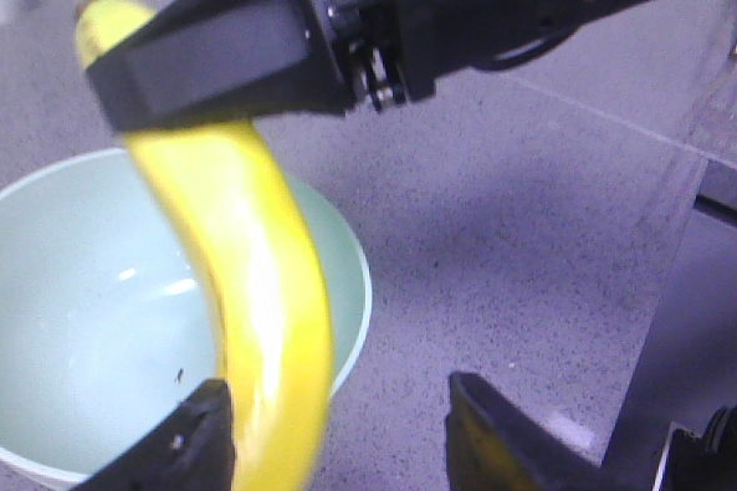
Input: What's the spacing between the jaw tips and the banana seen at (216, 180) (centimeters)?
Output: 7.9
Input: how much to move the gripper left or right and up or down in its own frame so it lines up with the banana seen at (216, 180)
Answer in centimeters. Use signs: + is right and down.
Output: (-3.1, -3.8)
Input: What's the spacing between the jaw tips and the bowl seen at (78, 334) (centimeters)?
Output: 26.8
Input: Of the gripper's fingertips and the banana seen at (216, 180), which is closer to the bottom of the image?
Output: the gripper's fingertips
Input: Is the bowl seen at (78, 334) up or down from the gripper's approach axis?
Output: down
